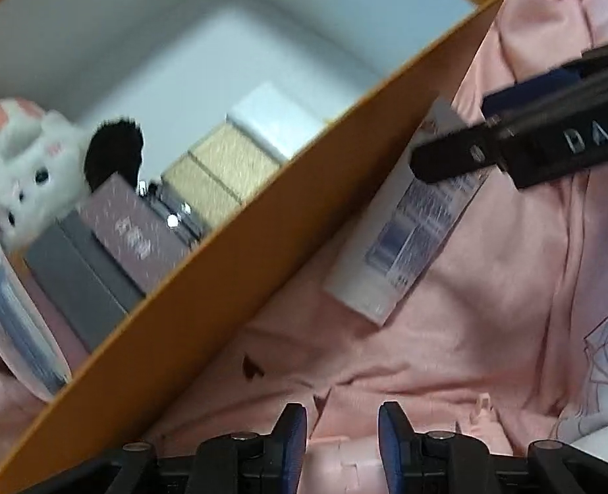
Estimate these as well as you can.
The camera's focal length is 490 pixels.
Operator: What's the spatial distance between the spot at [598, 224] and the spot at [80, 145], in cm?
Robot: Approximately 27.3 cm.
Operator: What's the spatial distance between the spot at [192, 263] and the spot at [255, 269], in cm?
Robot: Approximately 5.3 cm.
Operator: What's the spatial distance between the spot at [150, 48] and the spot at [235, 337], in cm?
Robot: Approximately 21.4 cm.
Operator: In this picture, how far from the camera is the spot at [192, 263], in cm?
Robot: 15.0 cm from the camera.
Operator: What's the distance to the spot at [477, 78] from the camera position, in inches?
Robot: Looks like 11.7 in.
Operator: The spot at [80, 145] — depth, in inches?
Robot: 8.8 in, roughly.
